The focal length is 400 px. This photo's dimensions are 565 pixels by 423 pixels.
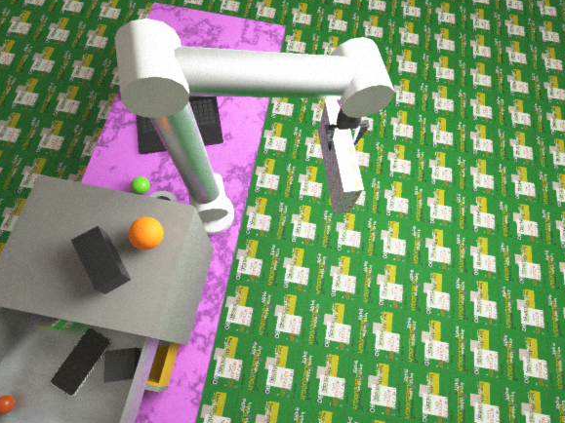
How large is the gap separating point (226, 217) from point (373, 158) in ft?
3.802

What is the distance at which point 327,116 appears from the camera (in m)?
1.139

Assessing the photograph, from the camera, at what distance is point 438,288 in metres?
1.975

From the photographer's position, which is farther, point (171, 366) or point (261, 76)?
point (171, 366)

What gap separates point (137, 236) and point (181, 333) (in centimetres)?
37.3

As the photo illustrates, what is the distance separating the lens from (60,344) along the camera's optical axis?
3.188ft

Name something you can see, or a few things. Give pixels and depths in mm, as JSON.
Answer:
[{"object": "block", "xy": [100, 260], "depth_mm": 863}, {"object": "phone", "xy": [81, 362], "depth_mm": 953}, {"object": "box", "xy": [340, 162], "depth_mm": 1075}]

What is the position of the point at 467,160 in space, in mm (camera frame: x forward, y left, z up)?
(2240, -1055, 292)

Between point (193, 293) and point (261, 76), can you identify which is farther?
point (193, 293)

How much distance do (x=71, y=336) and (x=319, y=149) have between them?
1574mm

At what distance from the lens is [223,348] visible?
1.837 m

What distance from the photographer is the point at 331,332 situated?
1.879 metres

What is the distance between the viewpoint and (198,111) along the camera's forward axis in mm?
1515

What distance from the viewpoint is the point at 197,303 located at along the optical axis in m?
1.251

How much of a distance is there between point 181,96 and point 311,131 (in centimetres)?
164.2

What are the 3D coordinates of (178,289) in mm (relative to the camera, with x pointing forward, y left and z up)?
(975, 252, -190)

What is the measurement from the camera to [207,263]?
127.6 cm
